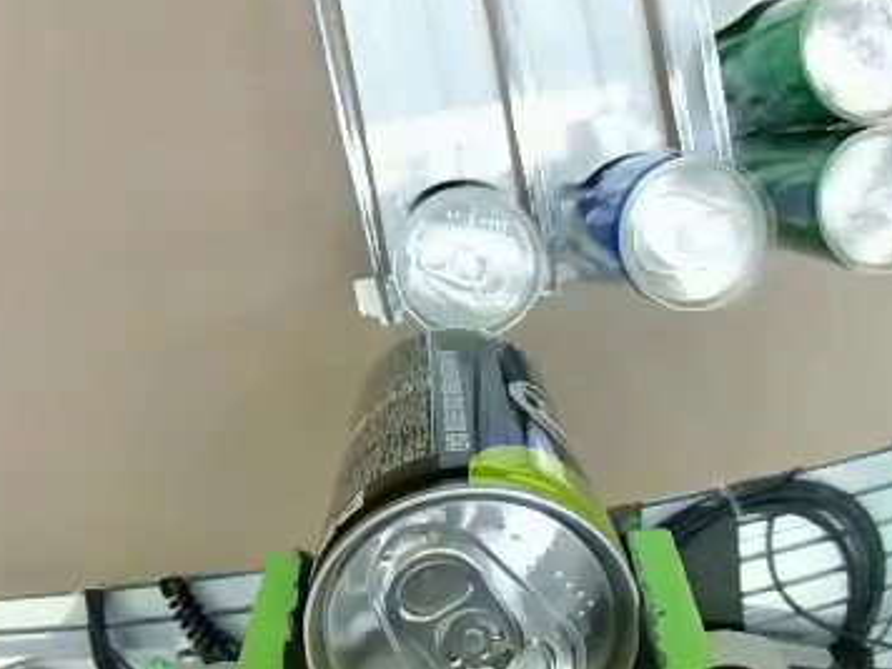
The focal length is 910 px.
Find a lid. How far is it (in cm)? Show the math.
Position in the image: (469, 259)
Edge pixels: (394, 258), (542, 258)
Apparent size = 542 − 394 = 148 px
True size ≈ 5.0 cm
Depth = focal length × true size / apparent size = 910 × 5.0 / 148 = 30.7 cm
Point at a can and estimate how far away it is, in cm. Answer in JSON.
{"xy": [838, 53], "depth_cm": 27.4}
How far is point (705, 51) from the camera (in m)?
0.395
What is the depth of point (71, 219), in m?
0.429
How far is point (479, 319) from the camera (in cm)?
31.1
